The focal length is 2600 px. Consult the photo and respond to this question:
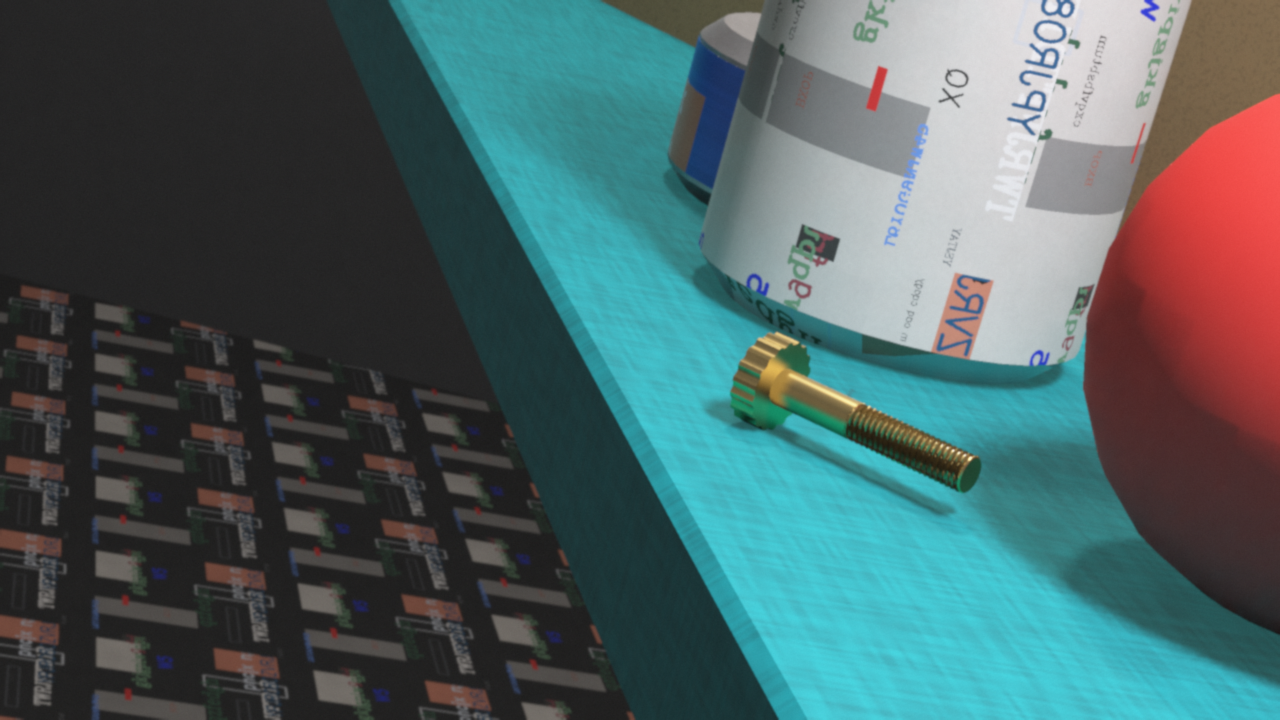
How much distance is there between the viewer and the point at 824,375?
433mm

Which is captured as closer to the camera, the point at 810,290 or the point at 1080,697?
the point at 1080,697

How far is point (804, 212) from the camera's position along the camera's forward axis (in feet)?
1.45

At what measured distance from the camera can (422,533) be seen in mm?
2885

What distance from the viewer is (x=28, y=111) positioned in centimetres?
332.2

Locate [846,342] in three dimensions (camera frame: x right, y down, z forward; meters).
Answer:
(0.035, -0.003, 0.446)

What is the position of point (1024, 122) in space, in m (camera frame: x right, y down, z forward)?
(0.064, -0.039, 0.431)

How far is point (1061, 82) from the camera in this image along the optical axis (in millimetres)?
431

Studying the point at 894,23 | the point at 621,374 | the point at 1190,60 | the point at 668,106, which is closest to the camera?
the point at 621,374

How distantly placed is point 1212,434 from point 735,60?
20.7 centimetres

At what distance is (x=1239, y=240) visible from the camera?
335 millimetres

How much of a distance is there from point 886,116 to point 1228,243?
106mm

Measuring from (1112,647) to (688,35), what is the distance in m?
0.41

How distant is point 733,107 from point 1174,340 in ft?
0.64

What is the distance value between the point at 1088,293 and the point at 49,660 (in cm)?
200.2

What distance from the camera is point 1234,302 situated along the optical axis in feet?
1.09

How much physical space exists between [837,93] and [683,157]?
10.2 cm

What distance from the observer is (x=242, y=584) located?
8.596 feet

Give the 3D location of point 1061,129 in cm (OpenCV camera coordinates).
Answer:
(7.0, -3.8, 43.4)

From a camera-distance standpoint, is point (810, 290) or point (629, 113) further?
point (629, 113)

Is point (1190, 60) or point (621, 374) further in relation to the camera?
point (1190, 60)

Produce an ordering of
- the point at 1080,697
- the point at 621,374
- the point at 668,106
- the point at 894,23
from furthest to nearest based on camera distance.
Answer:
1. the point at 668,106
2. the point at 894,23
3. the point at 621,374
4. the point at 1080,697

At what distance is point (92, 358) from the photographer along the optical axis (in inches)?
124.31
